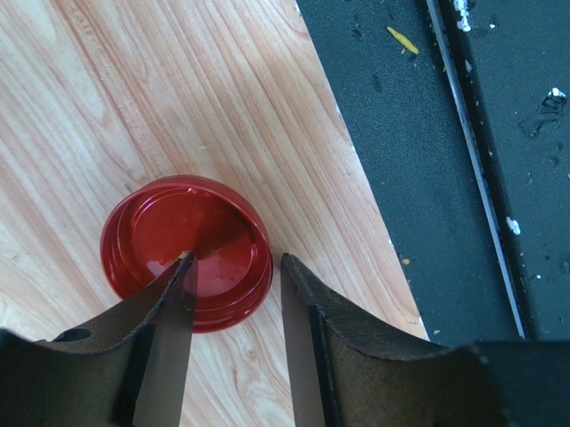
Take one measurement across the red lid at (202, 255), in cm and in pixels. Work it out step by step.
True size ≈ 6.6 cm
Edge pixels: (111, 213), (269, 286)
Apparent size = √((269 − 111)² + (286 − 213)²) = 174 px
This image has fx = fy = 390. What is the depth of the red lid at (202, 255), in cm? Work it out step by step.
Depth = focal length × true size / apparent size = 390 × 6.6 / 174 = 14.8 cm
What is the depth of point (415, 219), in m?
0.15
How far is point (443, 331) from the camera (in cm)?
17.2
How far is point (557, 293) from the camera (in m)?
0.15
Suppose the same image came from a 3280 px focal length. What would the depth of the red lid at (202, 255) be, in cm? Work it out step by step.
Depth = focal length × true size / apparent size = 3280 × 6.6 / 174 = 124.4 cm
